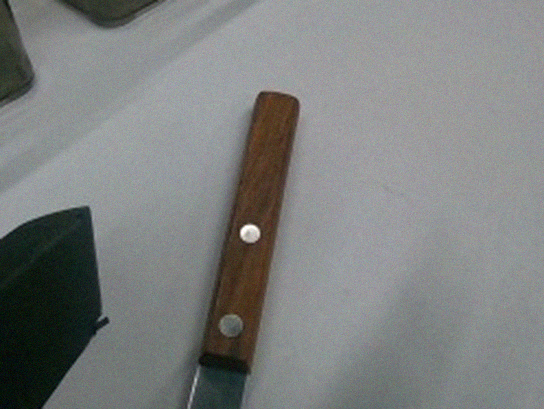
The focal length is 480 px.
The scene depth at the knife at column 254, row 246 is 5.3 inches.
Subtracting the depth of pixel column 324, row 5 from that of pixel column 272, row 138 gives -2.5 inches.
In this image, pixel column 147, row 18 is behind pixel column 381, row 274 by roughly 2.4 inches.
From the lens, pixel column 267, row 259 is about 5.3 inches away.
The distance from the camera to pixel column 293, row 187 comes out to 6.3 inches.
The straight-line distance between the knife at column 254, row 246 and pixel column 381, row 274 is 1.6 inches.
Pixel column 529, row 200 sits 6.6 inches from the camera.
